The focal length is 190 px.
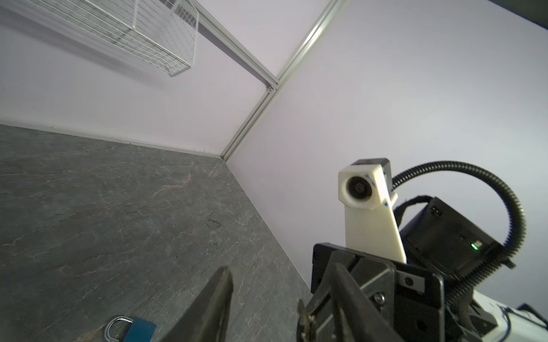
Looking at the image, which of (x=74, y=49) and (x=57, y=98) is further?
(x=57, y=98)

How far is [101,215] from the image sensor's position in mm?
374

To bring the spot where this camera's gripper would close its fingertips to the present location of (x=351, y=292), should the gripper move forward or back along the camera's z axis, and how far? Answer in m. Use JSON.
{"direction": "back", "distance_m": 0.019}

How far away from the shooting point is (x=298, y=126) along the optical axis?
0.772 meters

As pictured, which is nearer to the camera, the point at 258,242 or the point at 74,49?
the point at 74,49

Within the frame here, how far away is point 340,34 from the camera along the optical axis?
71.9 cm

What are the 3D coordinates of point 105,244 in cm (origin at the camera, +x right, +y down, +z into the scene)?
(-30.9, 12.7, 34.5)

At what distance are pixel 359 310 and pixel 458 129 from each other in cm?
71.3

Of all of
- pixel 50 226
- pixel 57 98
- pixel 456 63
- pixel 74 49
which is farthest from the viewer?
pixel 456 63

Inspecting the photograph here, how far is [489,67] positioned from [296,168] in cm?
62.1

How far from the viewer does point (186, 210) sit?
0.527m

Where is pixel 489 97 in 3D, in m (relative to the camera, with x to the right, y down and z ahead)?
(0.587, -0.184, 0.531)

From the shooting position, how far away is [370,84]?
0.665 m

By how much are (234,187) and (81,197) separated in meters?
0.453

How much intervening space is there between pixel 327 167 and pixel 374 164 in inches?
22.13

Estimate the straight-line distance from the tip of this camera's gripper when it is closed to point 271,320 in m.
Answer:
0.473

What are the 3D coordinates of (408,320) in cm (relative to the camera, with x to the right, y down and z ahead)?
(9.7, 10.6, 14.3)

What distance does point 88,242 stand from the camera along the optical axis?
13.01 inches

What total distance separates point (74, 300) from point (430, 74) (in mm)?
938

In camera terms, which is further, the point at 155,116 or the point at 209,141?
the point at 209,141

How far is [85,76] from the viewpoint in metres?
0.429

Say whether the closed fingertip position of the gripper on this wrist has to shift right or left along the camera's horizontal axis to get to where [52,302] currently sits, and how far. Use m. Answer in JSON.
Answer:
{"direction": "left", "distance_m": 0.303}

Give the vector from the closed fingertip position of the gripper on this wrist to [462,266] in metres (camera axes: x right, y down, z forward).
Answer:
(0.155, 0.026, 0.066)

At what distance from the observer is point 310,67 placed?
2.502ft

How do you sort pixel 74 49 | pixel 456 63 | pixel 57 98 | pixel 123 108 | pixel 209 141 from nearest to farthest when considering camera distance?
pixel 74 49, pixel 57 98, pixel 123 108, pixel 456 63, pixel 209 141

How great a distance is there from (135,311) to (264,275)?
32.0cm

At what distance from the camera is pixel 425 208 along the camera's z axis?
18.6cm
